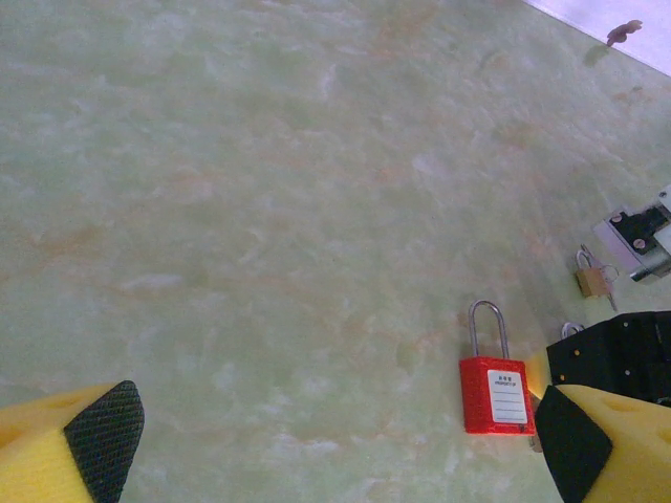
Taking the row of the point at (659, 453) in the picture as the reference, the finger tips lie above it.
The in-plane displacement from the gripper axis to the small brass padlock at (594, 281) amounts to 8.5 in to the right and 4.7 in down.
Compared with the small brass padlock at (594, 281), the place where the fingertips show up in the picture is lower.
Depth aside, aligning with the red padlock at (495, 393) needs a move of 3.7 in to the right and 4.9 in down.
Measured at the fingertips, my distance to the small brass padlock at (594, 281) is 13.3 in.
